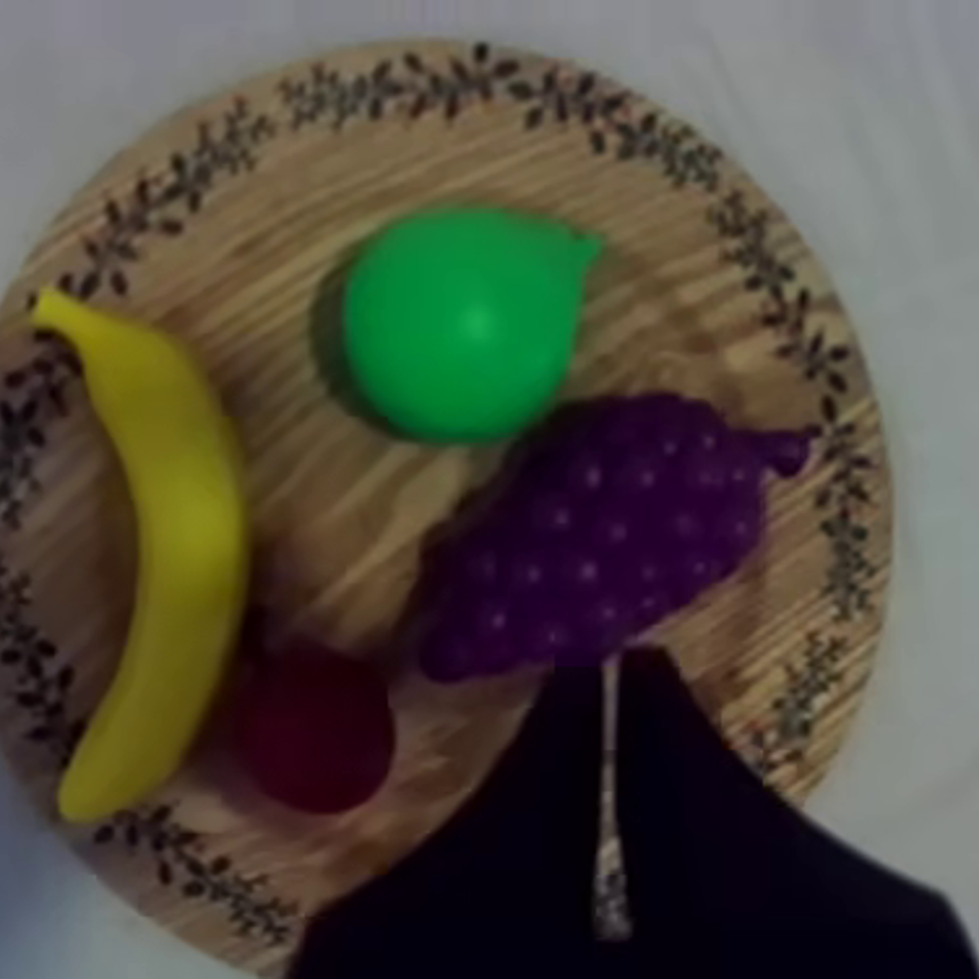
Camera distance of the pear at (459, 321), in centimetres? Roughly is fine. The depth is 27 centimetres.
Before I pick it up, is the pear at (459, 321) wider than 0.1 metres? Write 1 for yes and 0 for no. 0
